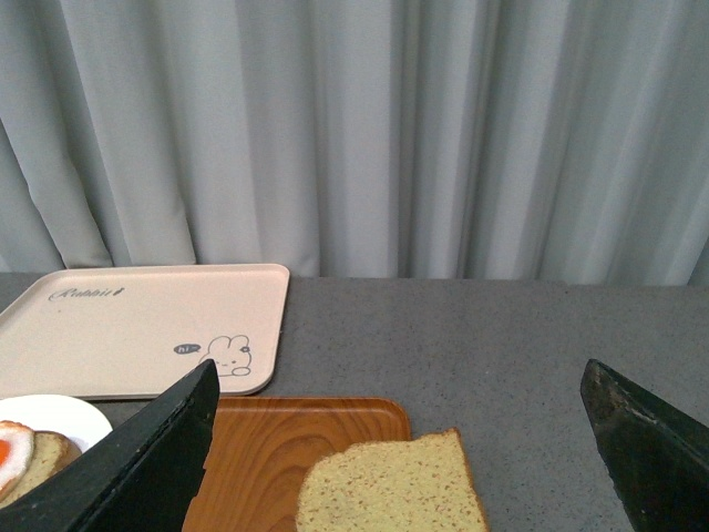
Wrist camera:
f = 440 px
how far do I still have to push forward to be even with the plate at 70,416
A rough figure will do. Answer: The forward offset of the plate at 70,416 from the gripper's fingertips along the tool axis is 0.22 meters.
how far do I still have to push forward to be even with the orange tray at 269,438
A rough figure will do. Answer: The forward offset of the orange tray at 269,438 from the gripper's fingertips along the tool axis is 0.21 meters.
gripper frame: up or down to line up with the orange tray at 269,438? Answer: In the gripper's frame, pointing straight at the orange tray at 269,438 requires the gripper to move down.
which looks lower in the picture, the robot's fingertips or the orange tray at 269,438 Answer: In the picture, the orange tray at 269,438 appears lower than the robot's fingertips.
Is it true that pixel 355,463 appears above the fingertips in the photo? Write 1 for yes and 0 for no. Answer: 0.
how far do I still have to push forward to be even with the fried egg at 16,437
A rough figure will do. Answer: The forward offset of the fried egg at 16,437 from the gripper's fingertips along the tool axis is 0.18 meters.
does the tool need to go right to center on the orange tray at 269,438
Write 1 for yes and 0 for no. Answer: 0
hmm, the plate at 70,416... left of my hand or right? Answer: In this image, the plate at 70,416 sits on the gripper's left.
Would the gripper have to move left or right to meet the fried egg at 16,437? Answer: Relative to the end effector, the fried egg at 16,437 falls on the left.
